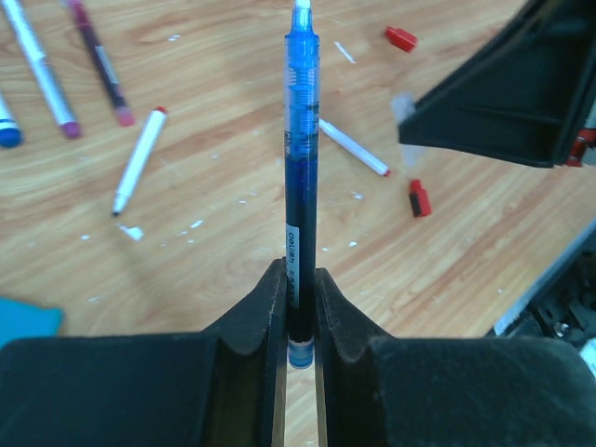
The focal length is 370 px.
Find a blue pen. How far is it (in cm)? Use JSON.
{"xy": [301, 74], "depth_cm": 9.1}
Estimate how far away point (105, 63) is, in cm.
25.2
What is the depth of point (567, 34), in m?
0.152
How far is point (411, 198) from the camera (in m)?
0.333
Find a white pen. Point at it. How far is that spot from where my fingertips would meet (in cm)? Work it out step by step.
Where the fingertips would meet: at (301, 272), depth ≈ 14.9 cm
White pen: at (154, 125), depth ≈ 25.6 cm
Ahead = object depth - fingertip depth = 25.6 - 14.9 = 10.7 cm
Right of the fingertips ≈ -10.5 cm
Down from the fingertips ≈ -9.0 cm
Straight-line distance = √(ahead² + right² + down²) = √(10.7² + (-10.5)² + (-9.0)²) = 17.5 cm
